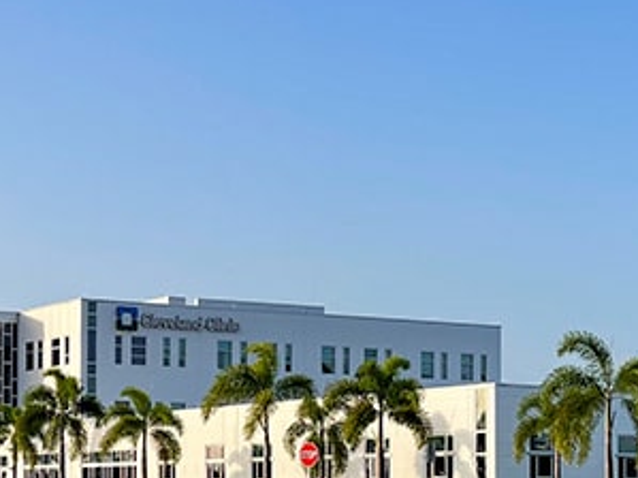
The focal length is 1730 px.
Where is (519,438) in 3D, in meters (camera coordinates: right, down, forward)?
(5.88, 5.86, 50.93)

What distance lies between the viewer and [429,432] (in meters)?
59.4

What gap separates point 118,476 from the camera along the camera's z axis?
7841 centimetres

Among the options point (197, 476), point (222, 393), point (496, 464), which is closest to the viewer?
point (222, 393)

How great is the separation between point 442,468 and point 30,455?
52.1 feet

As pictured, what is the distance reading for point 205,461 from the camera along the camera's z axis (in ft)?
239

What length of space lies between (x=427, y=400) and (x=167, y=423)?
34.7 feet

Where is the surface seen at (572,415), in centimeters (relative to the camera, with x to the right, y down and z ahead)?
(620, 431, 4254)

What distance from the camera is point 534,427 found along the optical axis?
4918cm

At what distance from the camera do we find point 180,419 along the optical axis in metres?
75.2

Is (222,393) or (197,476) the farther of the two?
(197,476)

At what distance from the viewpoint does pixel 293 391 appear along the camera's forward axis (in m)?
50.2

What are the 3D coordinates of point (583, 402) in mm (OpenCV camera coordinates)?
(6470, 4008, 42632)

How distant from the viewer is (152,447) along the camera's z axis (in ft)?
250

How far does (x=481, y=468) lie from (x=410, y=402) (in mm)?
5488

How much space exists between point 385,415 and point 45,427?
65.4 feet

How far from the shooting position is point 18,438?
65233mm

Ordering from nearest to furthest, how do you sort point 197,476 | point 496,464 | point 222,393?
point 222,393
point 496,464
point 197,476

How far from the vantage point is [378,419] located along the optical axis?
182 feet

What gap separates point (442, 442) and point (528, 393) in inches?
161

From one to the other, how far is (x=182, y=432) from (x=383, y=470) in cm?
2077
